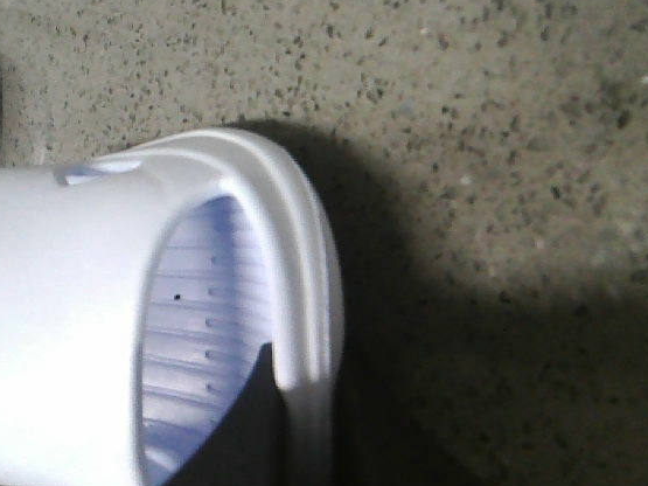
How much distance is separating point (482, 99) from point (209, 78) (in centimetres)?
9.1

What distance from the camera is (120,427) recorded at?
11.8cm

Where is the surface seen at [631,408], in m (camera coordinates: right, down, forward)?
(0.052, 0.028, 0.100)

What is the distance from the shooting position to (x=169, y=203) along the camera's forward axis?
12.6 centimetres

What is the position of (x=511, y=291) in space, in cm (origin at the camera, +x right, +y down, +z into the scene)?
(3.7, 0.9, 11.3)

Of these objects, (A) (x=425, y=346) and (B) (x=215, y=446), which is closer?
(B) (x=215, y=446)

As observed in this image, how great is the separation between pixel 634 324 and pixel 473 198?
0.04 m

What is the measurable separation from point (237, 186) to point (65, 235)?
49mm

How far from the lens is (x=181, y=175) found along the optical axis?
0.13m

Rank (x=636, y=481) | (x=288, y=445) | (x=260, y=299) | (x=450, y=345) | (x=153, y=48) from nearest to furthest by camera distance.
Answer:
(x=288, y=445) < (x=636, y=481) < (x=450, y=345) < (x=260, y=299) < (x=153, y=48)

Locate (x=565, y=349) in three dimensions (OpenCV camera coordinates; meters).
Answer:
(0.044, 0.019, 0.107)

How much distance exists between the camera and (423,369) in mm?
126

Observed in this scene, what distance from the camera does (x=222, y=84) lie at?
0.556 feet

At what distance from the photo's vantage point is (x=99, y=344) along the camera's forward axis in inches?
4.79

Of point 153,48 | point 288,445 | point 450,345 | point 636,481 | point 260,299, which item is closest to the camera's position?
point 288,445

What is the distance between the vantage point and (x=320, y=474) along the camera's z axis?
0.10 m

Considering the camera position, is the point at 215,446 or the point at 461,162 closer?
the point at 215,446

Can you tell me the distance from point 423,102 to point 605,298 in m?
0.05

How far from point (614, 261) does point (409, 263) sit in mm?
41

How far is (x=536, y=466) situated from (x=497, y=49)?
81 millimetres

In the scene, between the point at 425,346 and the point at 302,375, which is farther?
the point at 425,346

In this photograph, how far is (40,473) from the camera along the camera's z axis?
13.4 centimetres

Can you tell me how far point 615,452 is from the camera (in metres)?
0.10
